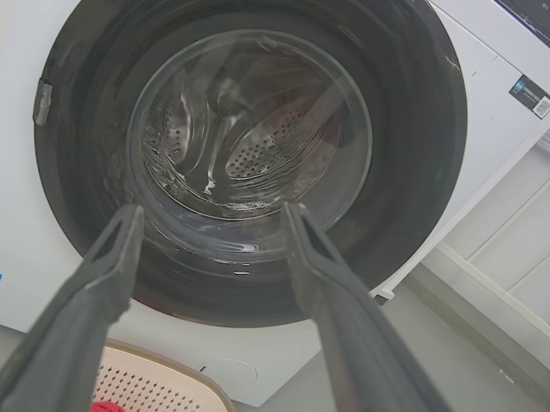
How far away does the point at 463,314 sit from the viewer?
1884mm

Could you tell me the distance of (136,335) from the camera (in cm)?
57.3

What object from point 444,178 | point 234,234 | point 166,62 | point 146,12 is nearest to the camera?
point 146,12

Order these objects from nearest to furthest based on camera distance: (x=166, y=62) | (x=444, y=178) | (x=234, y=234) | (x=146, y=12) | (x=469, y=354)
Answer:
1. (x=146, y=12)
2. (x=166, y=62)
3. (x=444, y=178)
4. (x=234, y=234)
5. (x=469, y=354)

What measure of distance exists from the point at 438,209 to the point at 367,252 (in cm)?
10.1

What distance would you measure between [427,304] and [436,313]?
0.171ft

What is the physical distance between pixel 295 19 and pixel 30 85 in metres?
0.300

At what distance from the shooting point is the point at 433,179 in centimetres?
44.9

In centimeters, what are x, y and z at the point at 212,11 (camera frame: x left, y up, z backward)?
(6.3, 19.8, -34.6)

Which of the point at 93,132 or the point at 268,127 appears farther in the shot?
the point at 268,127

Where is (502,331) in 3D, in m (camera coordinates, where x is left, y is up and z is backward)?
(-1.149, -0.642, -1.985)

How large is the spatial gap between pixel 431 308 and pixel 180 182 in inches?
63.22

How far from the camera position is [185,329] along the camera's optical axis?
1.905ft

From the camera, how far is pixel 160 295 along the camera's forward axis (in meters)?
0.489

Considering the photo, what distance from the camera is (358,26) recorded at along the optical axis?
0.363 metres

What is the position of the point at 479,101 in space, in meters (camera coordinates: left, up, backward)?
(-0.243, 0.127, -0.457)

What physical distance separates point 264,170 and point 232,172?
0.149 feet

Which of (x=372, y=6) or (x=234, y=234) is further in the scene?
(x=234, y=234)

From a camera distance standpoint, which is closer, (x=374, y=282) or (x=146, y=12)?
(x=146, y=12)

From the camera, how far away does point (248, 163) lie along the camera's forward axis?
1.633 feet

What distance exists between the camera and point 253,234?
538 mm

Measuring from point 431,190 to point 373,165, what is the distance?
7.4 cm

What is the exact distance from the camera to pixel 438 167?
440 mm
